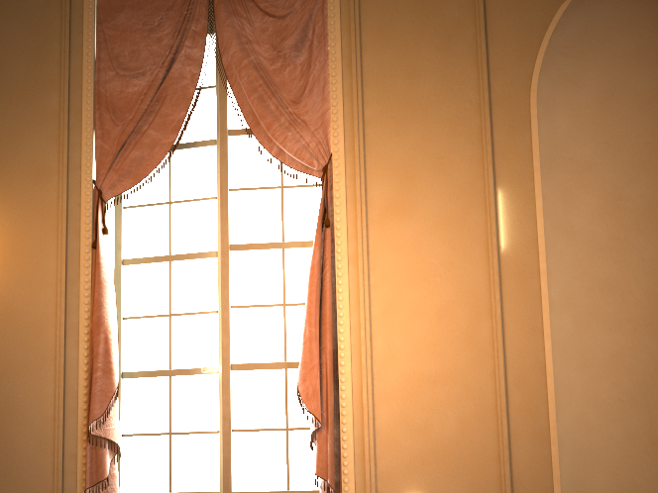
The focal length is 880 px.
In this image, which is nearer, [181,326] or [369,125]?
[369,125]

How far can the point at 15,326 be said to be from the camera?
4.49 m

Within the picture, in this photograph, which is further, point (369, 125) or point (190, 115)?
point (190, 115)

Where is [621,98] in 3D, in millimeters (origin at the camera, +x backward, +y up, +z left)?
(-3898, 636, -1267)

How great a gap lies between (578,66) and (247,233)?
1789mm

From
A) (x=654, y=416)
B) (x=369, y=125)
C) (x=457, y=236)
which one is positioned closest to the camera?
(x=654, y=416)

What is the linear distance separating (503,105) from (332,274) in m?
1.12

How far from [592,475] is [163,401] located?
2.22 metres

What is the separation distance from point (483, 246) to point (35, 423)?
239 centimetres

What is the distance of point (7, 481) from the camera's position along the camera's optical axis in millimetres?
4297

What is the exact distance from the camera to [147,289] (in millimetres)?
4748

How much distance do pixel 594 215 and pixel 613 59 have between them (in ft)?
2.24

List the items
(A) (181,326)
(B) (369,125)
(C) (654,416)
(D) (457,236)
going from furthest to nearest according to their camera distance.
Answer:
(A) (181,326) > (B) (369,125) > (D) (457,236) > (C) (654,416)

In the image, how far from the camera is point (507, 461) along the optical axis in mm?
3556

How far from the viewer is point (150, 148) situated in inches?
183

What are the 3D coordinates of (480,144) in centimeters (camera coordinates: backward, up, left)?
(-394, 45, -67)

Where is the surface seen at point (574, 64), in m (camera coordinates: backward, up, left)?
(-3.88, 0.78, -1.05)

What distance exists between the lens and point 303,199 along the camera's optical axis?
459 centimetres

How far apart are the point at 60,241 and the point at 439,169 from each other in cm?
200

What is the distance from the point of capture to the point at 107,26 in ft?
16.0

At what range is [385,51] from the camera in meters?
4.33

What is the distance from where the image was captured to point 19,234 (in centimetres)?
460

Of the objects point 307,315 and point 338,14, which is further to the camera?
point 338,14
